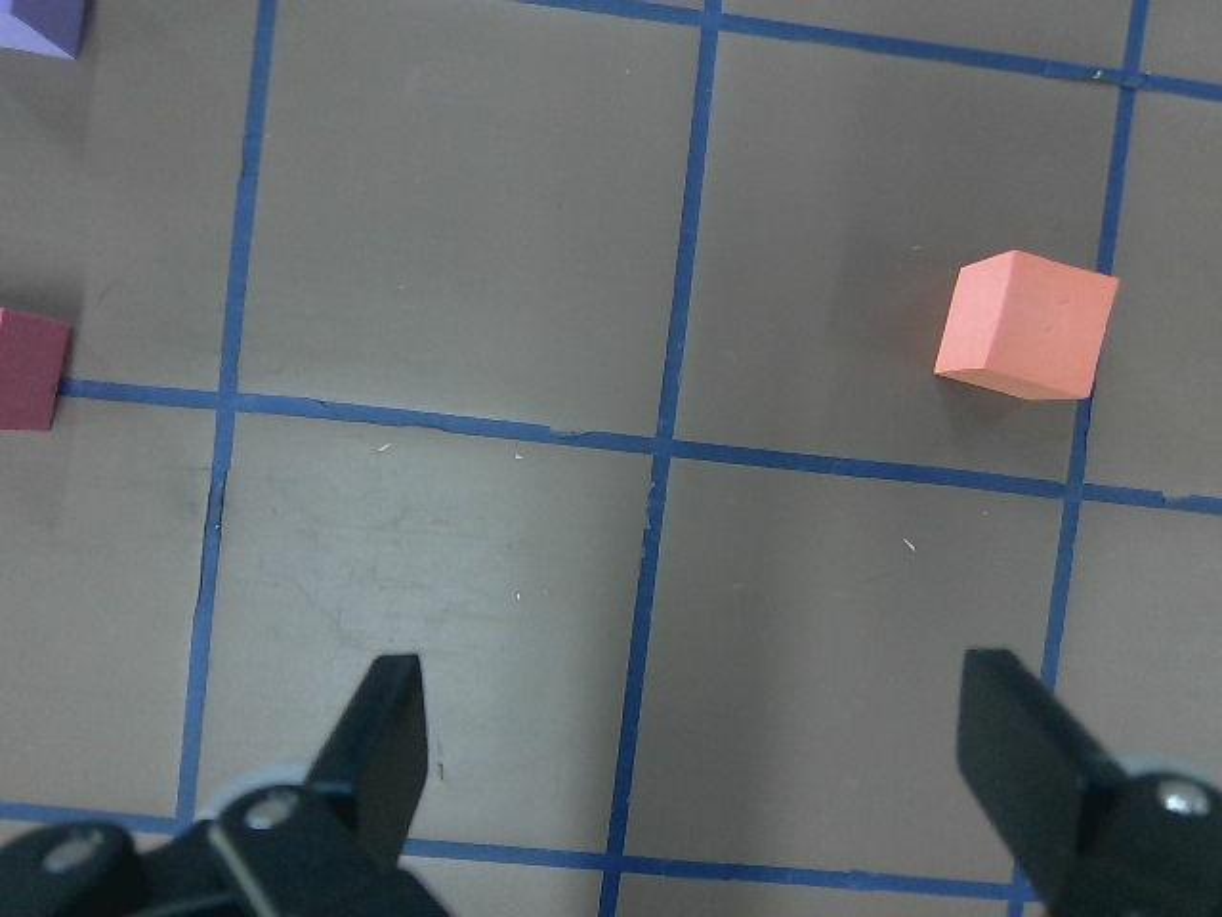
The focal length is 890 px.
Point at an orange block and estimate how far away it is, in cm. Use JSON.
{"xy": [1024, 325], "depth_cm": 44.6}
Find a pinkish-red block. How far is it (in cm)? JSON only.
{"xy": [25, 369], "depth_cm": 44.9}
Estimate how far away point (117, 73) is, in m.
0.475
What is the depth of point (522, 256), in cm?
49.2
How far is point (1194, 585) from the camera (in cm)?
52.3
